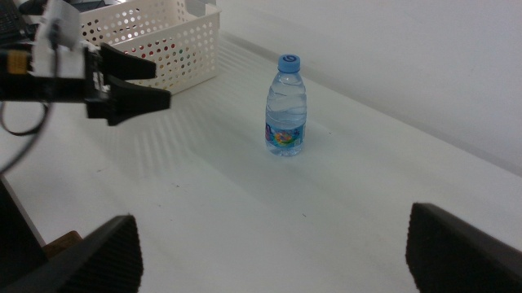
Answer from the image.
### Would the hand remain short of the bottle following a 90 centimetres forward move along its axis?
no

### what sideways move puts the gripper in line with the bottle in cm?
right: 3.0 centimetres

